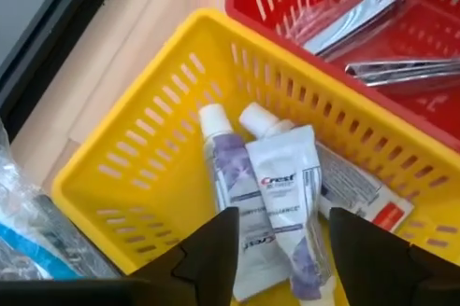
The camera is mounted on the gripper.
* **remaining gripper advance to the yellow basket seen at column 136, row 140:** 5 cm
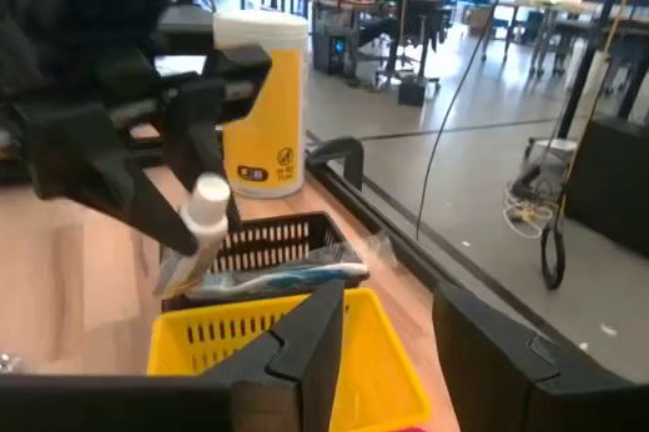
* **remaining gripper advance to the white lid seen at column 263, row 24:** 38 cm
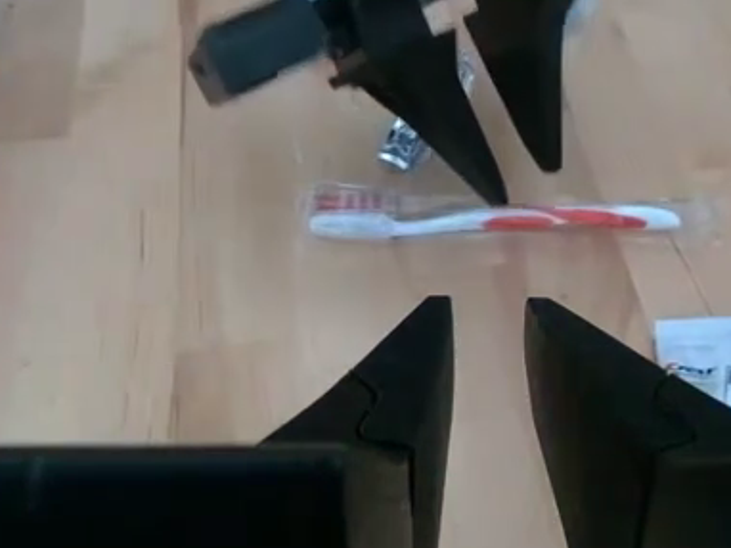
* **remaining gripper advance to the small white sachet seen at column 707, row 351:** 11 cm
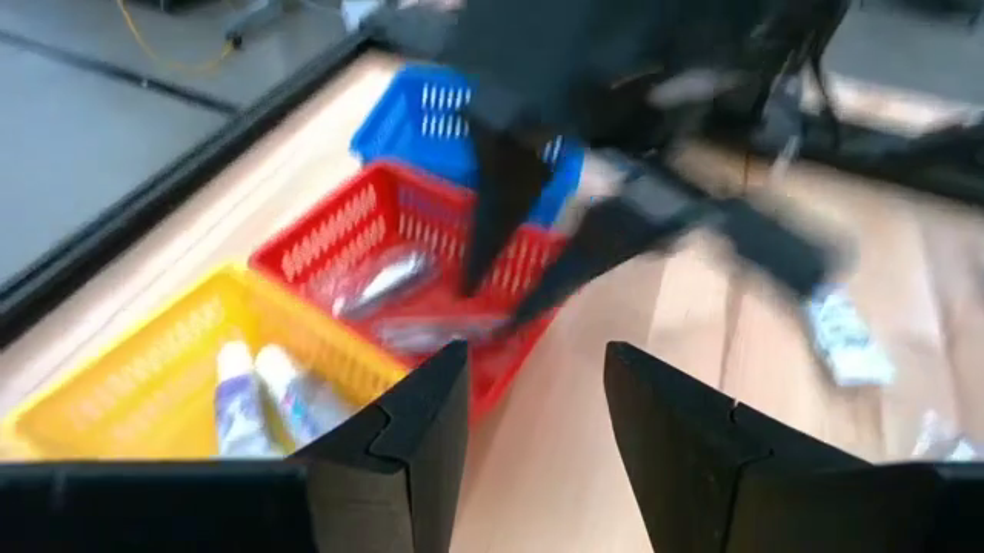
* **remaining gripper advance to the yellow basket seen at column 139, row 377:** 11 cm
